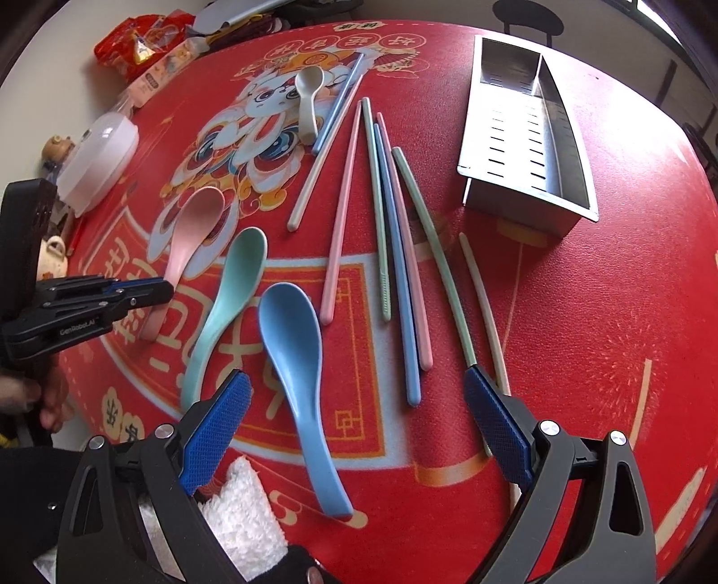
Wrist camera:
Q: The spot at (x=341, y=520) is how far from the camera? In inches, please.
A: The camera is 5.2 inches from the spot at (x=341, y=520).
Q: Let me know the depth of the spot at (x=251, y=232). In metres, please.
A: Estimated at 0.180 metres.
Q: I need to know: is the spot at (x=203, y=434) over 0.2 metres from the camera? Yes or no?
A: no
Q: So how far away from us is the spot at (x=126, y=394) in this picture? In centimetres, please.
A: Maybe 19.2 centimetres.
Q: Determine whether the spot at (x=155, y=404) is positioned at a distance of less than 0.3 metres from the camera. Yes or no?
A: yes
